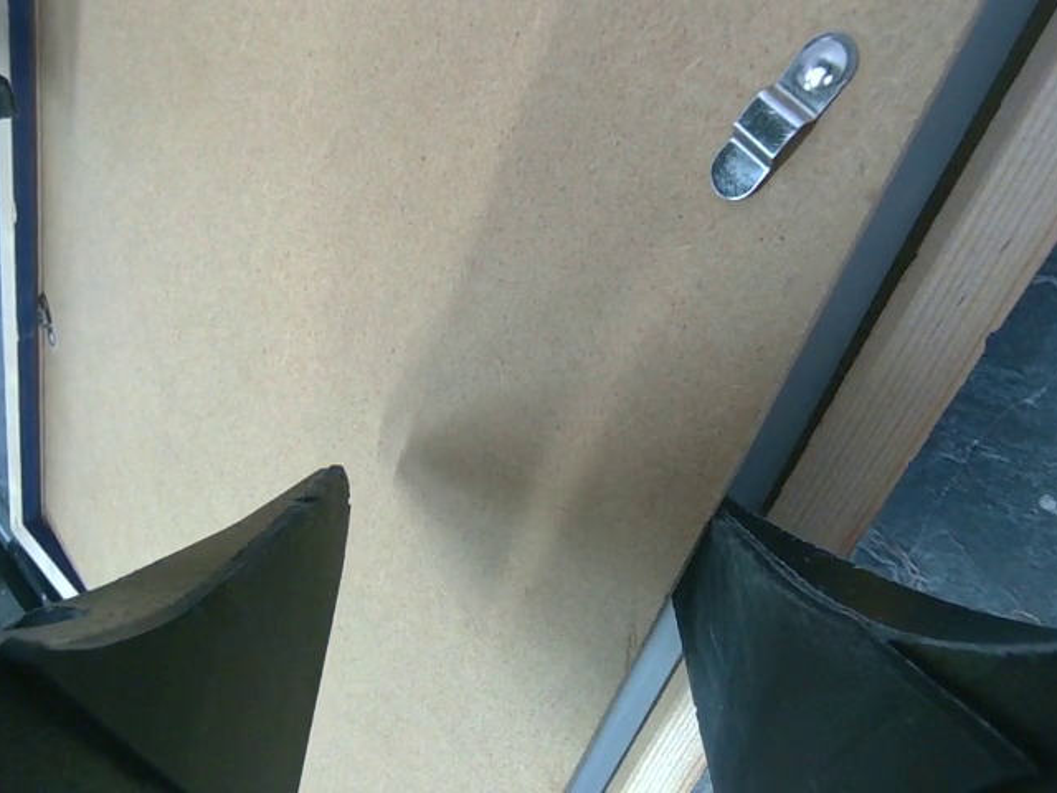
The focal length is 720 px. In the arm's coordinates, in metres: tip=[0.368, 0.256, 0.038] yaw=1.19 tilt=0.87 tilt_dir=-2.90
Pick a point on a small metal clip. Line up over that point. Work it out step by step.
Small metal clip: at (791, 103)
Going straight down, the gripper lands at: (512, 476)
Gap right in the picture ≈ 0.053 m
Gap up in the picture ≈ 0.069 m
Picture right, in the arm's axes = (cos(yaw), sin(yaw)) = (cos(1.19), sin(1.19)) = (0.372, 0.928)
Picture up, in the arm's axes = (-sin(yaw), cos(yaw)) = (-0.928, 0.372)
Move = gap right × picture right + gap up × picture up = 0.053 × (0.372, 0.928) + 0.069 × (-0.928, 0.372) = (-0.044, 0.075) m
New position = tip + move = (0.368, 0.256) + (-0.044, 0.075) = (0.324, 0.331) m
Distance to move = √((-0.044)² + 0.075²) = 0.087 m
Lined up before moving (within 0.02 m)? 0.087 ≥ 0.02, so no
